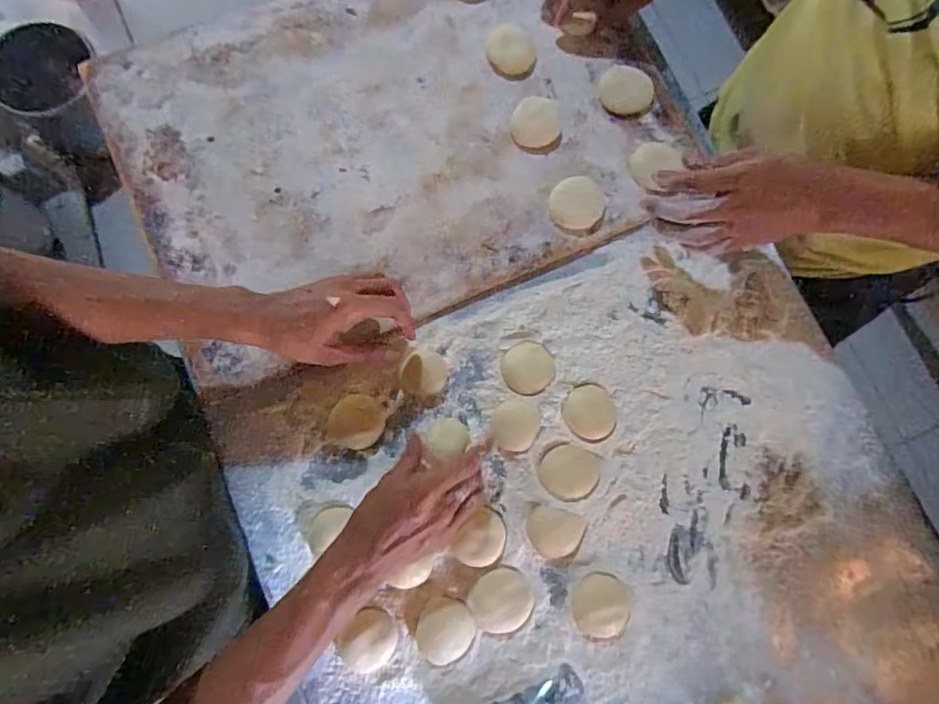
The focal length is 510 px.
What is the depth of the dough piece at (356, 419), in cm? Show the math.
Opposite edges: (326, 422), (386, 422)
Physical span ≈ 6.0 cm
Span in pixels = 386 - 326 = 60 px
Distance from the camera = focal length · physical span / span in pixels = 510 · 6.0 / 60 = 51.0 cm
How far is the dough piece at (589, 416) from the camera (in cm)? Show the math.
Opposite edges: (589, 383), (589, 442)
Physical span ≈ 5.9 cm
Span in pixels = 442 - 383 = 59 px
Distance from the camera = focal length · physical span / span in pixels = 510 · 5.9 / 59 = 51.0 cm
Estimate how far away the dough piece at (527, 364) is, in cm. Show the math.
Opposite edges: (499, 368), (555, 368)
Physical span ≈ 5.7 cm
Span in pixels = 555 - 499 = 56 px
Distance from the camera = focal length · physical span / span in pixels = 510 · 5.7 / 56 = 51.9 cm
